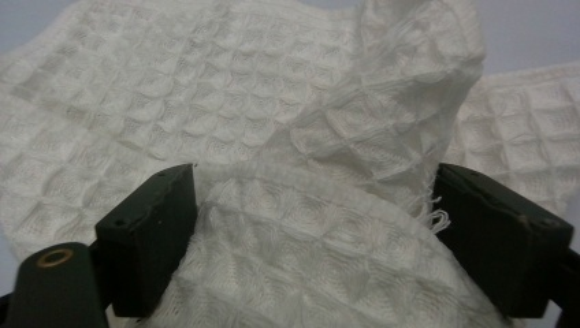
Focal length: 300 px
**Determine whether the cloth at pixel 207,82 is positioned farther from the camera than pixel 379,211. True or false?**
true

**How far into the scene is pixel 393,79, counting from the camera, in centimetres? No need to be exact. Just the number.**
8

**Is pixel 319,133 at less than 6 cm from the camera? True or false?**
false

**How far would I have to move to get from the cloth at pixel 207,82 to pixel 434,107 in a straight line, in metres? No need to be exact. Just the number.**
0.09

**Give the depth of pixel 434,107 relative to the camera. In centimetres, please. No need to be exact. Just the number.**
8

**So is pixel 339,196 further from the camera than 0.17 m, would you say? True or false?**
false

